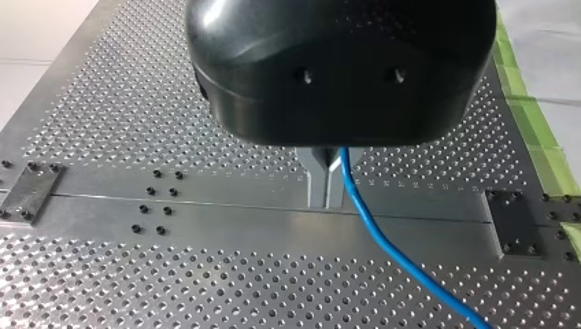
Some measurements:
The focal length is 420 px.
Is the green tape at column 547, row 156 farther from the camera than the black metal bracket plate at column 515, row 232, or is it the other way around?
the green tape

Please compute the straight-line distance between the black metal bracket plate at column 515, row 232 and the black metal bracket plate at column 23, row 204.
62.1 cm

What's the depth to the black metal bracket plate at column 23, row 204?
53.1 cm

